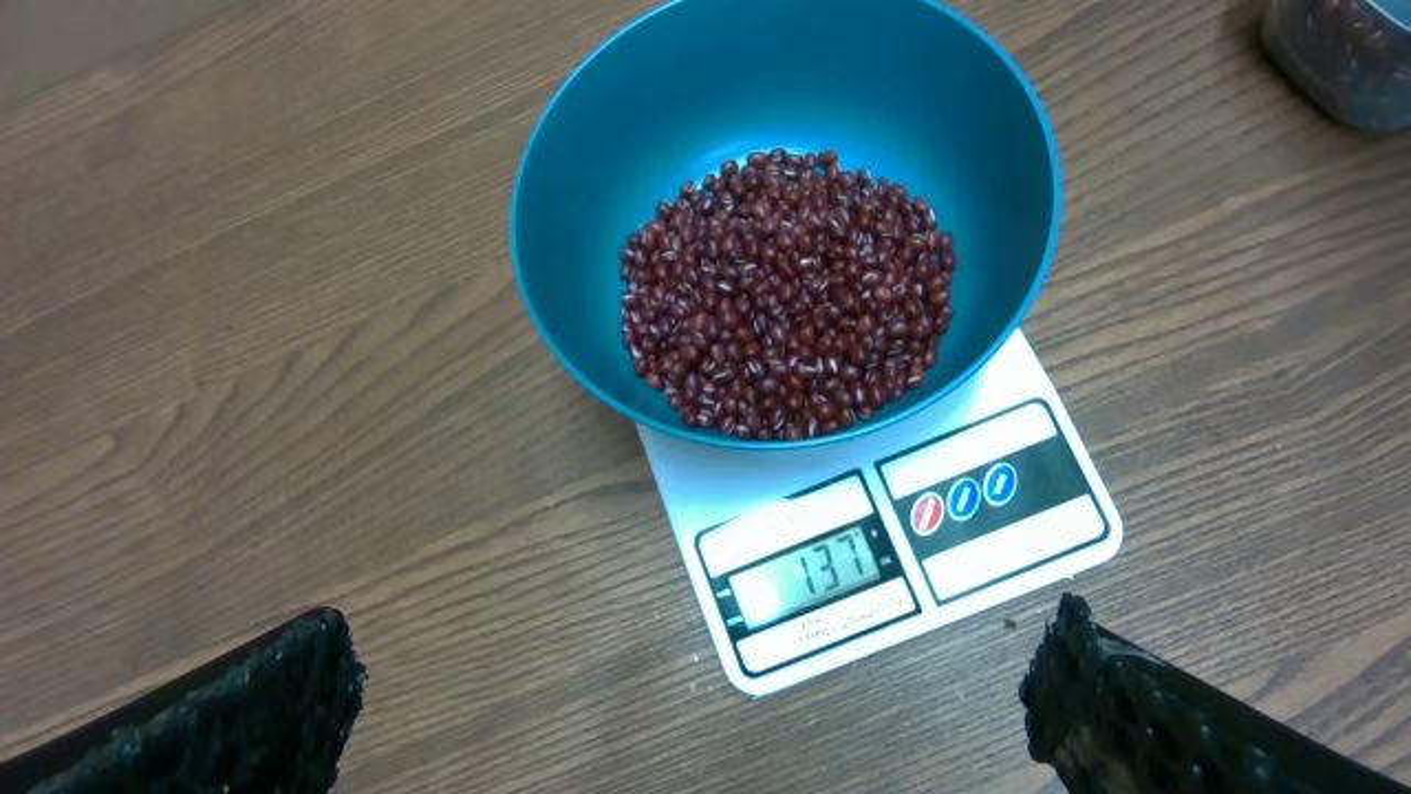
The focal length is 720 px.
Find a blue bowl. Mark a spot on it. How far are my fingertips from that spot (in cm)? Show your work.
Where the fingertips would meet: at (700, 652), depth ≈ 9.5 cm
Blue bowl: at (874, 78), depth ≈ 26.3 cm
Forward = object depth − fingertip depth = 26.3 − 9.5 = 16.8 cm
Right of the fingertips ≈ 6.2 cm
Down from the fingertips ≈ -15.2 cm
Distance = √(forward² + right² + down²) = √(16.8² + 6.2² + (-15.2)²) = 23.5 cm
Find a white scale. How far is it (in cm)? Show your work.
Pixel: (860, 539)
Edge pixels: (686, 568), (1073, 425)
Size in the image = √((1073 − 686)² + (568 − 425)²) = 413 px
Real size ≈ 15.3 cm
Distance from the camera = focal length × real size ÷ size in the image = 720 × 15.3 ÷ 413 = 26.7 cm
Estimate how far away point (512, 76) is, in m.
0.386
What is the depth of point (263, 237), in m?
0.376
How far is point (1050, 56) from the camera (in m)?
0.339
